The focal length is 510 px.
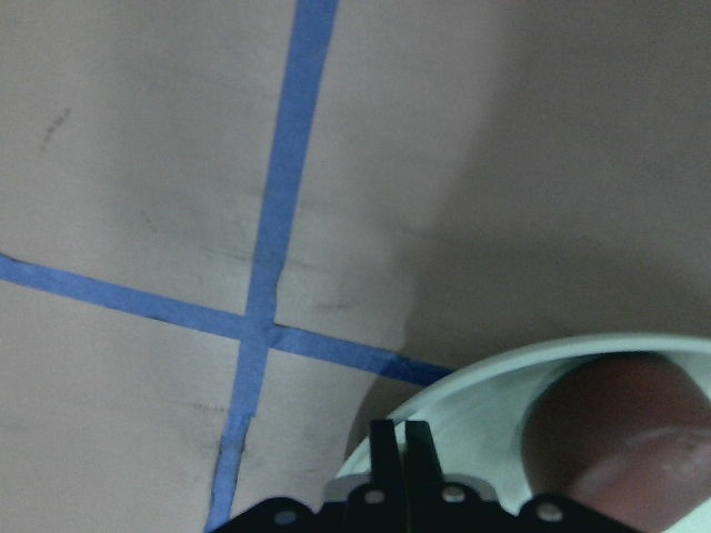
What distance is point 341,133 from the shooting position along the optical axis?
0.145 metres

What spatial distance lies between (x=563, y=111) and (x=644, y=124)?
0.022 meters

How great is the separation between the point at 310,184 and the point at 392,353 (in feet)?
0.209

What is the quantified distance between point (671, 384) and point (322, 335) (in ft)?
0.345

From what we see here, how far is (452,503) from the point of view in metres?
0.110

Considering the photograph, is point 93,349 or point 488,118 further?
point 93,349

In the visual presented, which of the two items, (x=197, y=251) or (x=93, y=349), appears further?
(x=93, y=349)

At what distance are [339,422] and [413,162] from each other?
0.326ft

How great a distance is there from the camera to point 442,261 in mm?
159

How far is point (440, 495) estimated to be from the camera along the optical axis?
11.2 cm

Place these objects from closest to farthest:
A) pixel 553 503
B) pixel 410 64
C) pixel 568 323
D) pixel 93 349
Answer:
1. pixel 553 503
2. pixel 410 64
3. pixel 568 323
4. pixel 93 349

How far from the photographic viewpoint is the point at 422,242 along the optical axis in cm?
15.7

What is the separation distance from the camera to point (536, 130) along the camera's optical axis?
14.0 cm

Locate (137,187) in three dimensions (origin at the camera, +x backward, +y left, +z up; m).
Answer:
(-0.157, 0.068, 0.024)

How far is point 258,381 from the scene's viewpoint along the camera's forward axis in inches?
7.28

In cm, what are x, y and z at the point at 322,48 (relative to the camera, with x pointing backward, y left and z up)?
(-13.5, 1.0, 5.7)

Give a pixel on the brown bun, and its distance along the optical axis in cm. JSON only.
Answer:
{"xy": [622, 433], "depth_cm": 13.8}

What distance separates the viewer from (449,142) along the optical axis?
14.3 centimetres
